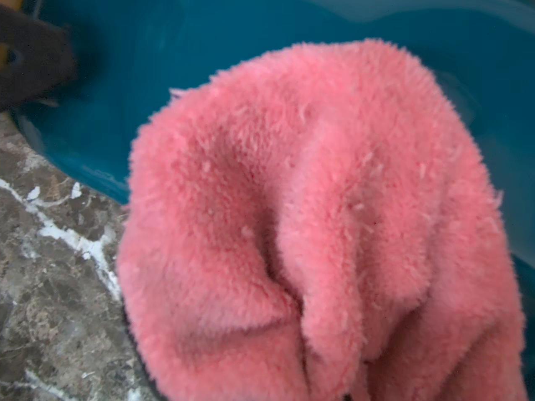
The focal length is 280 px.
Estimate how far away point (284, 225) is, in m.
0.076
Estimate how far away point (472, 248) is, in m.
0.083
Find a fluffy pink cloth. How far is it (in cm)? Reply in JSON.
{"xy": [318, 277], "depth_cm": 7.3}
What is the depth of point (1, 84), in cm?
9.2
